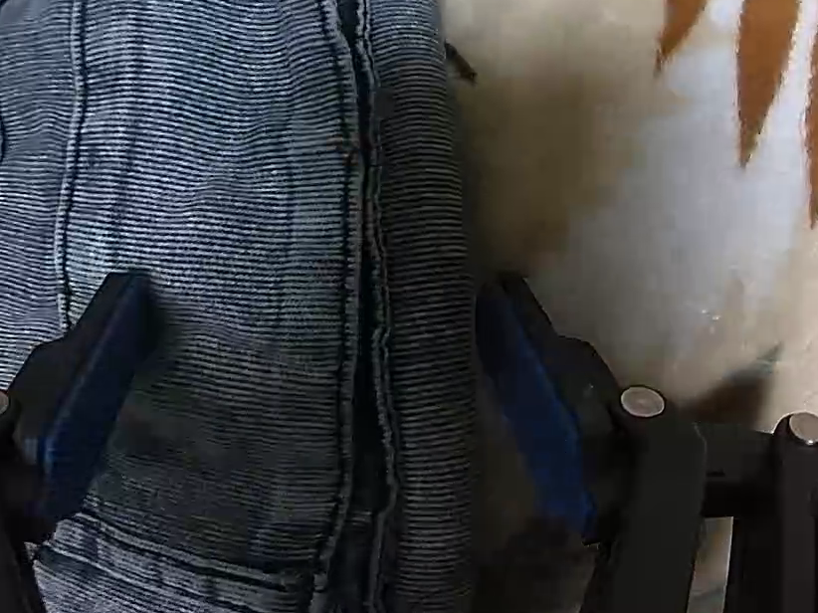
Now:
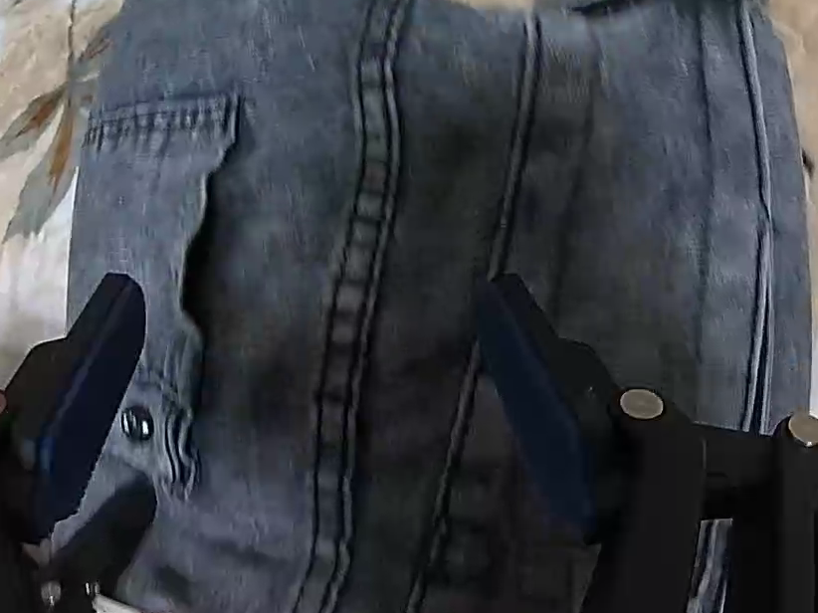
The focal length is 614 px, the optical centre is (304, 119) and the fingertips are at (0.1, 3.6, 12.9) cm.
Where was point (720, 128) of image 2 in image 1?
[288, 43]
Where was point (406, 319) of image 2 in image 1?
[1, 274]
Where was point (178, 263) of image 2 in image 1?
out of view
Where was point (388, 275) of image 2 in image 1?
out of view
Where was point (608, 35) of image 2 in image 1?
out of view
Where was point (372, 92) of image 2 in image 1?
out of view
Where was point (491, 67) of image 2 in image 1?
[50, 19]
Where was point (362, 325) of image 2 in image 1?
out of view
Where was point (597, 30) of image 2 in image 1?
out of view
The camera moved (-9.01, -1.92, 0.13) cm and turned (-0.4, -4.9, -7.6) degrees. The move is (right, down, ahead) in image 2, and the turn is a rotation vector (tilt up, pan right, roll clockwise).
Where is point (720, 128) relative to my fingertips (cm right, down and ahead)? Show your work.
In image 1: (288, 43)
Lens distortion: too large to triangulate
Depth by eye ~ 12.5 cm
Right of the camera ~ 10.2 cm
Down from the camera ~ 0.2 cm
Offset = (right, down, depth) - fingertips = (10.2, 0.2, 12.5) - (0.1, 3.6, 12.9) = (10.1, -3.4, -0.4) cm
Between the fingers? no
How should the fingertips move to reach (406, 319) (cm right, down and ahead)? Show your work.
In image 1: (1, 274)
Lens distortion: too large to triangulate
Depth by eye ~ 13.6 cm
Right of the camera ~ 2.4 cm
Down from the camera ~ 4.7 cm
Offset = (right, down, depth) - fingertips = (2.4, 4.7, 13.6) - (0.1, 3.6, 12.9) = (2.3, 1.1, 0.7) cm
Between the fingers? maybe
